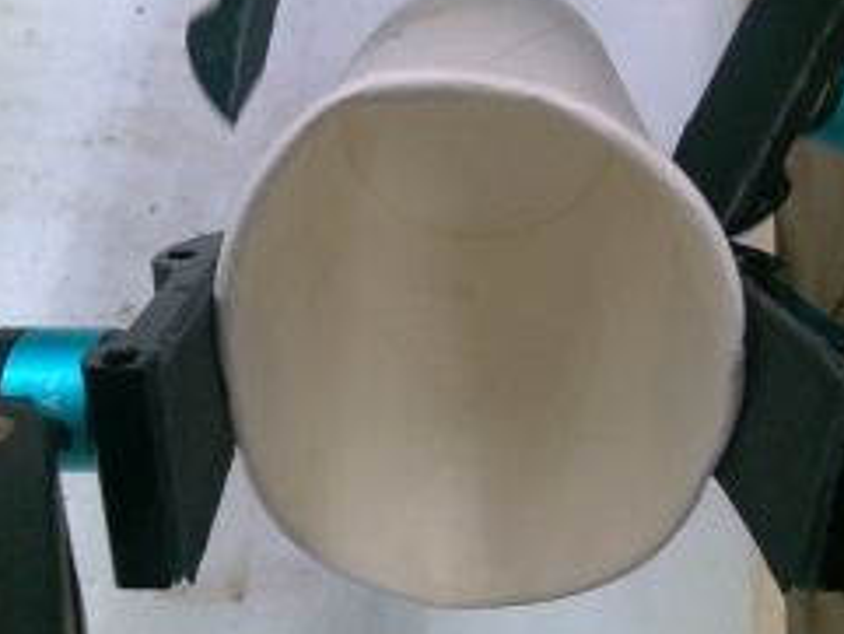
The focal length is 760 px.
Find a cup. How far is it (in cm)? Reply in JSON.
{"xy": [474, 317], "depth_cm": 12.3}
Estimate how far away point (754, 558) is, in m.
0.21
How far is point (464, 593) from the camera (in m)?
0.09
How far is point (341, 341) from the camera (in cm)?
10.7
